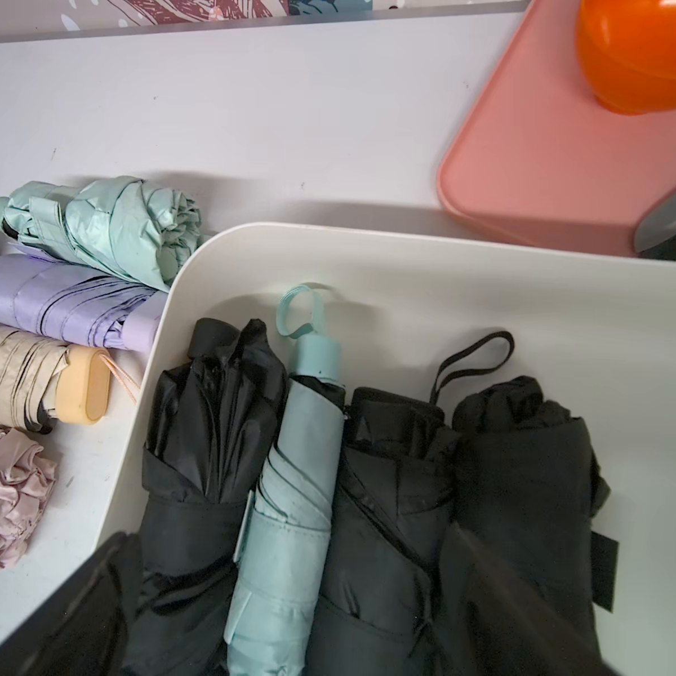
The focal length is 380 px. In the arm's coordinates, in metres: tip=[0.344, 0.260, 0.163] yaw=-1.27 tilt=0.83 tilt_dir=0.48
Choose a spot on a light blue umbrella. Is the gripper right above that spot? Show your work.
Light blue umbrella: pixel (287, 522)
Spot straight below the gripper: (325, 519)
Offset right in the image ≈ -0.017 m
Offset up in the image ≈ -0.001 m
Image right, in the arm's axes = (cos(yaw), sin(yaw)) = (cos(-1.27), sin(-1.27)) = (0.296, -0.955)
Image up, in the arm's axes = (-sin(yaw), cos(yaw)) = (0.955, 0.296)
Move = offset right × image right + offset up × image up = -0.017 × (0.296, -0.955) + (-0.001) × (0.955, 0.296) = (-0.006, 0.016) m
Target = tip + move = (0.344, 0.260) + (-0.006, 0.016) = (0.338, 0.276) m
Length of the move = √((-0.006)² + 0.016²) = 0.017 m
Lined up (within 0.02 m)? 0.017 < 0.02, so yes
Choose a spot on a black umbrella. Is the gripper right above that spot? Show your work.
Black umbrella: pixel (216, 414)
Spot straight below the gripper: (325, 519)
Offset right in the image ≈ -0.054 m
Offset up in the image ≈ 0.045 m
Image right, in the arm's axes = (cos(yaw), sin(yaw)) = (cos(-1.27), sin(-1.27)) = (0.296, -0.955)
Image up, in the arm's axes = (-sin(yaw), cos(yaw)) = (0.955, 0.296)
Move = offset right × image right + offset up × image up = -0.054 × (0.296, -0.955) + 0.045 × (0.955, 0.296) = (0.027, 0.065) m
Target = tip + move = (0.344, 0.260) + (0.027, 0.065) = (0.371, 0.325) m
Length of the move = √(0.027² + 0.065²) = 0.070 m
Lined up (within 0.02 m)? 0.070 ≥ 0.02, so no
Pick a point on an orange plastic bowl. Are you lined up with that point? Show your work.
Orange plastic bowl: pixel (663, 52)
Spot straight below the gripper: (325, 519)
Offset right in the image ≈ 0.229 m
Offset up in the image ≈ 0.269 m
Image right, in the arm's axes = (cos(yaw), sin(yaw)) = (cos(-1.27), sin(-1.27)) = (0.296, -0.955)
Image up, in the arm's axes = (-sin(yaw), cos(yaw)) = (0.955, 0.296)
Move = offset right × image right + offset up × image up = 0.229 × (0.296, -0.955) + 0.269 × (0.955, 0.296) = (0.325, -0.139) m
Target = tip + move = (0.344, 0.260) + (0.325, -0.139) = (0.669, 0.121) m
Length of the move = √(0.325² + (-0.139)²) = 0.353 m
Lined up (within 0.02 m)? 0.353 ≥ 0.02, so no
